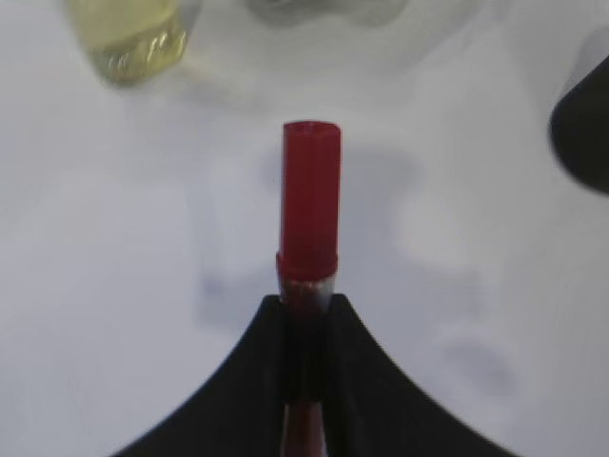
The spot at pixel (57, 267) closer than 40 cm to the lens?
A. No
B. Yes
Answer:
B. Yes
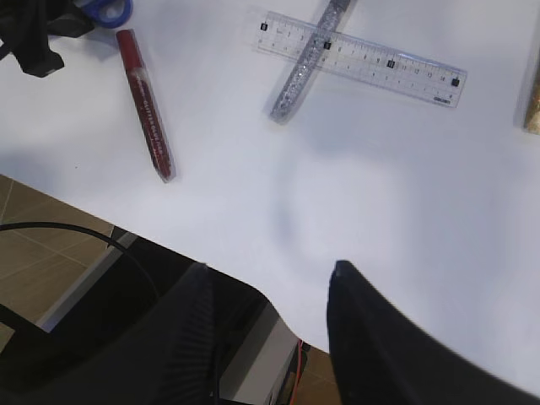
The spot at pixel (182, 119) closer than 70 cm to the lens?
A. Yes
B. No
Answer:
A. Yes
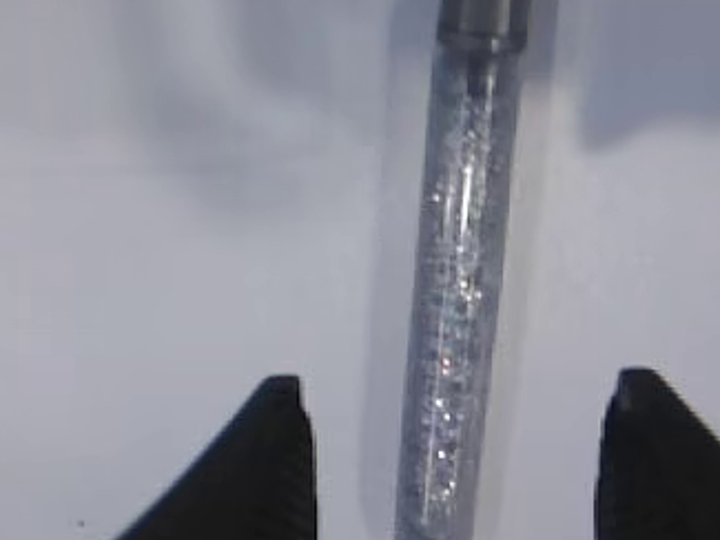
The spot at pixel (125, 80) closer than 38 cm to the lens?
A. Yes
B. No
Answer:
A. Yes
